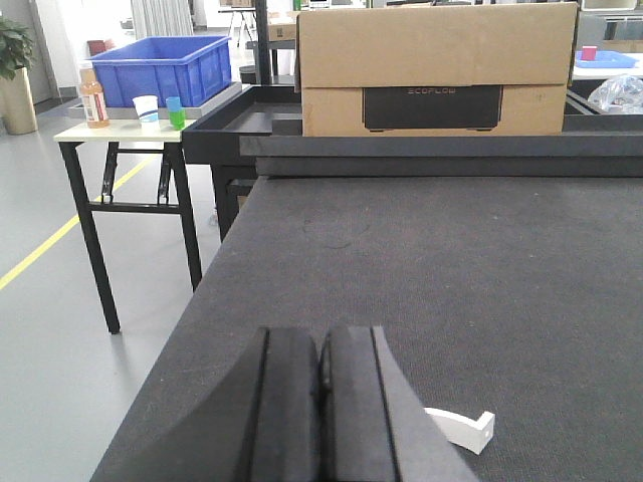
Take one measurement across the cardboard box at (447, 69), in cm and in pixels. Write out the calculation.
Actual span ≈ 47.3 cm
Opposite edges: (297, 71), (569, 68)
Span in the image = √((569 - 297)² + (71 - 68)²) = 272 px
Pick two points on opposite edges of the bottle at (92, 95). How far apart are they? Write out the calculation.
Actual span ≈ 20.1 cm
Opposite edges: (86, 61), (98, 127)
Span in the image = √((98 - 86)² + (127 - 61)²) = 67 px
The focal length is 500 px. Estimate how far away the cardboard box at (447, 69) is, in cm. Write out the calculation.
Depth = focal length · actual span / span in the image = 500 · 47.3 / 272 = 86.9 cm
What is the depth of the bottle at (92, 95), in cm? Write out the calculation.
Depth = focal length · actual span / span in the image = 500 · 20.1 / 67 = 150.0 cm
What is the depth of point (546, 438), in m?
0.403
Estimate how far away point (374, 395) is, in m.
0.084
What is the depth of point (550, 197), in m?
0.837
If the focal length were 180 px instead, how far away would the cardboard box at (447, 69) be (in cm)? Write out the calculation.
Depth = focal length · actual span / span in the image = 180 · 47.3 / 272 = 31.3 cm
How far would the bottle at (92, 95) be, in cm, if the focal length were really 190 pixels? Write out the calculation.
Depth = focal length · actual span / span in the image = 190 · 20.1 / 67 = 57.0 cm
